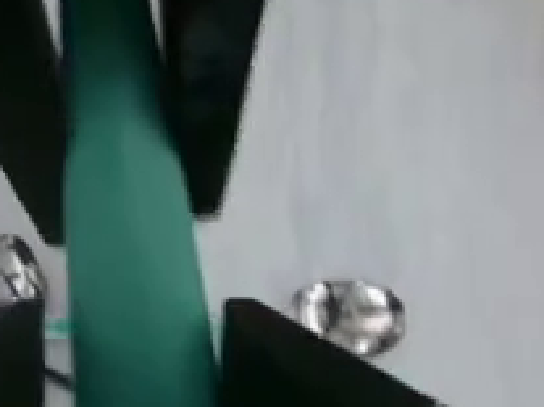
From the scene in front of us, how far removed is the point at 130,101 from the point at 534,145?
37.5cm

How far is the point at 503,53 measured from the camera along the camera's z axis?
46.9cm

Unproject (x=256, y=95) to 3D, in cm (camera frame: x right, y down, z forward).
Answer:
(-1.0, -5.5, 44.4)

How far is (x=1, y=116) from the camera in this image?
10.0cm

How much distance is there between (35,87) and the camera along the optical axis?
9.9 centimetres

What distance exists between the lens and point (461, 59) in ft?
1.526

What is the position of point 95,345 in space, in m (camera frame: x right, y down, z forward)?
(-0.020, 0.016, 0.096)

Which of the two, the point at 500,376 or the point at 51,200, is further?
the point at 500,376

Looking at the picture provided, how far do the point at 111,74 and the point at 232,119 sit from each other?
16 mm

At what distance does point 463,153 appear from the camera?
17.63 inches

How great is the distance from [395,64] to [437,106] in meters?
0.030

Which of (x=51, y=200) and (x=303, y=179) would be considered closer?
(x=51, y=200)

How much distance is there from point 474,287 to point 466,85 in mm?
103

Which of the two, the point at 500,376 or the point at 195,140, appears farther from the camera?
the point at 500,376

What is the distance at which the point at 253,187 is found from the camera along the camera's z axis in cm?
42.8

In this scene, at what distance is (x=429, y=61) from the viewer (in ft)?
1.517

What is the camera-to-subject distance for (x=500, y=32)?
47.3 cm

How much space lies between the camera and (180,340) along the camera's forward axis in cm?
9.8

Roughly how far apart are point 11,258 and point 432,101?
0.730 feet

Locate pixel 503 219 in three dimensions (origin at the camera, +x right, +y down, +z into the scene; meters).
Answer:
(0.103, 0.007, 0.440)

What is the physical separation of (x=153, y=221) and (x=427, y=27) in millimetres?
389
